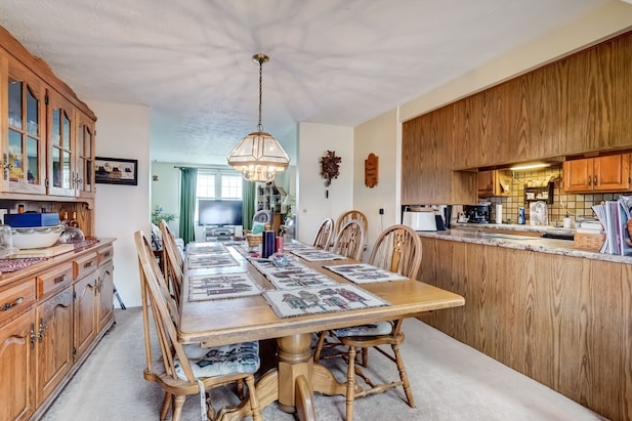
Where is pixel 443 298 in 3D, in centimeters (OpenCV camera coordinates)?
(57, 40, 149)

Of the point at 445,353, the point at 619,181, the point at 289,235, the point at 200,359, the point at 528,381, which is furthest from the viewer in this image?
the point at 289,235

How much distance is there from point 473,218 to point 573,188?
1.28 meters

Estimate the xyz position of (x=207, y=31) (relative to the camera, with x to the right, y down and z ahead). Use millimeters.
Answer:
(-688, -1134, 2102)

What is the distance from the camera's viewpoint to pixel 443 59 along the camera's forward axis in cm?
252

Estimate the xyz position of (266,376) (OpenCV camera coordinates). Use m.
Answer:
(-0.25, 0.84, 1.68)

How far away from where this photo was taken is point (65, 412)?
175cm

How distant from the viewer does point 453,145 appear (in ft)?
10.1

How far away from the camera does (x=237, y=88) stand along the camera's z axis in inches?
123

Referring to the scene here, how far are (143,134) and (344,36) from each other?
8.65 ft

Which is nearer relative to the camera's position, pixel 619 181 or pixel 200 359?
pixel 200 359

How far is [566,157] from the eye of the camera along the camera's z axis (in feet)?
7.44

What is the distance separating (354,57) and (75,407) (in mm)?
2810

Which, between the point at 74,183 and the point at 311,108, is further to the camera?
the point at 311,108

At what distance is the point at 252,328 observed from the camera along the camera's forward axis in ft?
3.72

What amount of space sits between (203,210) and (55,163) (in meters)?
6.36

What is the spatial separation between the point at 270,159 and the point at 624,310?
2.46 meters

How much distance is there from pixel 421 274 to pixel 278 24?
242 centimetres

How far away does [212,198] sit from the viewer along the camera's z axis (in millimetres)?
8974

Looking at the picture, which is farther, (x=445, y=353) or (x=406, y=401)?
(x=445, y=353)

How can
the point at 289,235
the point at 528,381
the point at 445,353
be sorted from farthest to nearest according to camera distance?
the point at 289,235
the point at 445,353
the point at 528,381

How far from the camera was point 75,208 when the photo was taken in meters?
3.05

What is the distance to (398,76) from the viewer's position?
9.31ft
